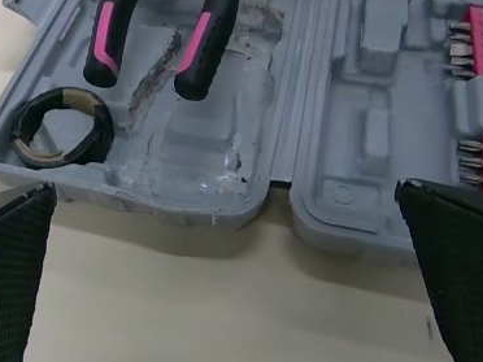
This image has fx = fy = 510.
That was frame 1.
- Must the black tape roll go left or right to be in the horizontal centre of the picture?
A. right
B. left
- A
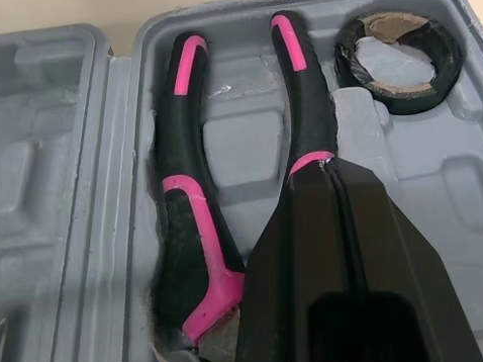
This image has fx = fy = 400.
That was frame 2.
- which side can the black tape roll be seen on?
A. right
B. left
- A
